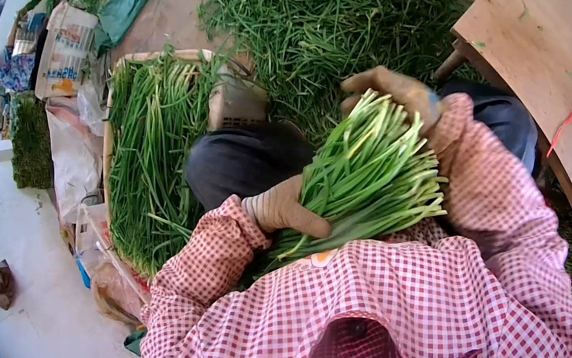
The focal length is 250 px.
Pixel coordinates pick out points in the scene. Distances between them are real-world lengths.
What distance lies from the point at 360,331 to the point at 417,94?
24.2 cm

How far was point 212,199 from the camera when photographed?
1.326ft

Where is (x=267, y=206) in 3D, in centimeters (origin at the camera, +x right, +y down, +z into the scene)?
(-2.4, 3.5, 31.6)

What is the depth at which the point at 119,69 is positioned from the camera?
556mm

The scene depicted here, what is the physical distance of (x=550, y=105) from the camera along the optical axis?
0.213m

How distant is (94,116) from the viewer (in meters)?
0.998

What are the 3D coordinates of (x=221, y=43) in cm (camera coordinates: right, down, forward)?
(-27.1, -52.3, 84.1)

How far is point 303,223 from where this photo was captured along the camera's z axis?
11.52 inches

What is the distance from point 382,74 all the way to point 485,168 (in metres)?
0.162

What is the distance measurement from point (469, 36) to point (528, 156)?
0.690ft

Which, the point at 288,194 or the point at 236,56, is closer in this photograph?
the point at 288,194

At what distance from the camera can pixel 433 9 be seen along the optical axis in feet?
1.761

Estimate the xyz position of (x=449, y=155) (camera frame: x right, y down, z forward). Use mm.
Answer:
(190, -25, 241)

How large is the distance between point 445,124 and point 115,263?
1111mm

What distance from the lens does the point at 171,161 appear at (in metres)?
0.546

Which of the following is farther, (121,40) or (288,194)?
(121,40)

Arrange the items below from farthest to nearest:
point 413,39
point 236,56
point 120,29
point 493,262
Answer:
point 120,29 → point 236,56 → point 413,39 → point 493,262

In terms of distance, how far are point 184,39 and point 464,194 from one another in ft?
3.824

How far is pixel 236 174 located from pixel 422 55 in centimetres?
62.7

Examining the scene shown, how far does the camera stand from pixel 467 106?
0.221 metres

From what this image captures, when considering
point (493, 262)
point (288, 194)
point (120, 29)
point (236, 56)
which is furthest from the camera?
point (120, 29)

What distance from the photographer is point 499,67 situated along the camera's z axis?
0.815 ft

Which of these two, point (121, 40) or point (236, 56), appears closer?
point (236, 56)
